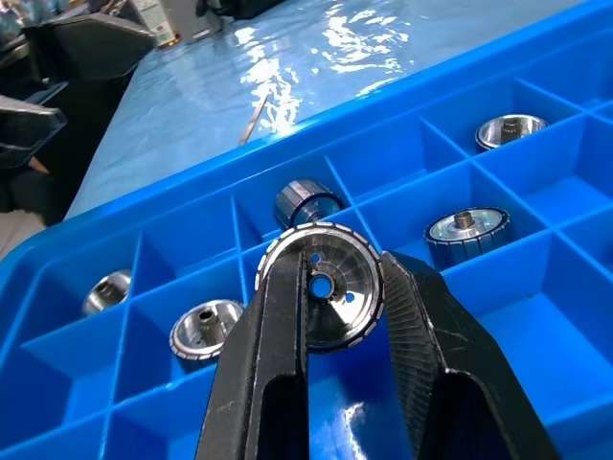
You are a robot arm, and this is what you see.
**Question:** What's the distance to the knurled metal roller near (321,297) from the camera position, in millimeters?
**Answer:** Maybe 107 mm.

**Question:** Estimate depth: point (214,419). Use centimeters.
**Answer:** Looks like 5.6 cm.

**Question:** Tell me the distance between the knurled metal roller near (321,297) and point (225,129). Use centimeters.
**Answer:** About 30.7 cm, straight-line.

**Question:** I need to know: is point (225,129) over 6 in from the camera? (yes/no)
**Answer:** Yes

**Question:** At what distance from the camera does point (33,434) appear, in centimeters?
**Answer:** The camera is 15.4 cm from point (33,434).

